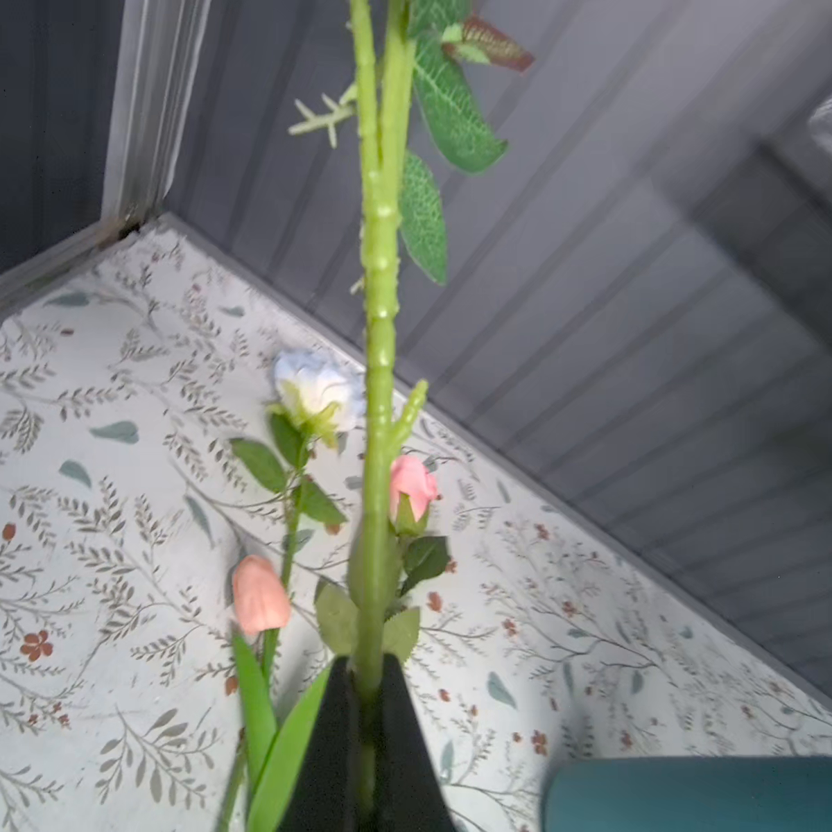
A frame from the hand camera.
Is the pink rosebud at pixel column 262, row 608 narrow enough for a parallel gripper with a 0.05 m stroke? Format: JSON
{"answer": true}
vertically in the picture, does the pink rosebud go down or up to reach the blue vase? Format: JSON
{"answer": "down"}
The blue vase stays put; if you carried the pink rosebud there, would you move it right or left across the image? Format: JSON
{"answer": "right"}
